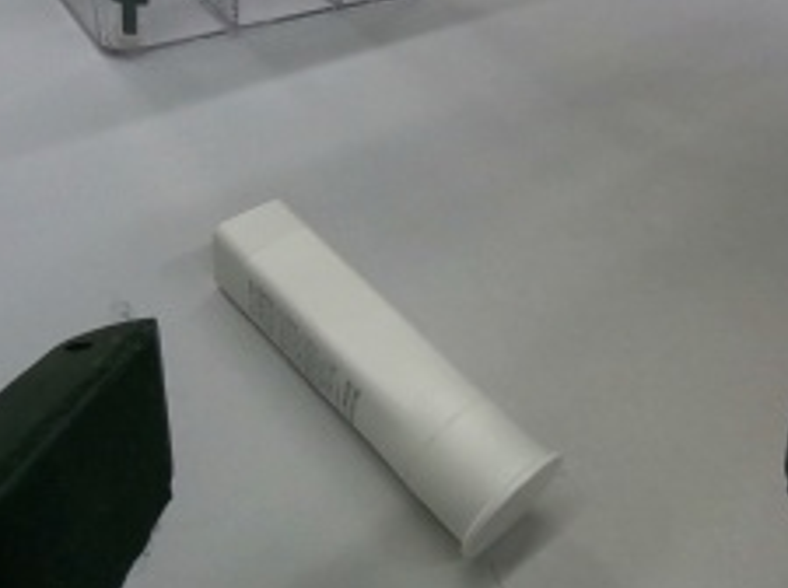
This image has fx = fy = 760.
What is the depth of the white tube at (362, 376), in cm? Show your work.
Physical size ~ 2.4 cm
Opposite edges: (332, 408), (413, 326)
Apparent size = sqrt((413 - 332)**2 + (408 - 326)**2) = 115 px
Distance from the camera = focal length * physical size / apparent size = 760 * 2.4 / 115 = 15.9 cm
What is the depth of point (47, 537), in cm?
6.8
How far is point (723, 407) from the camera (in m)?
0.188
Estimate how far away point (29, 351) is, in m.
0.161
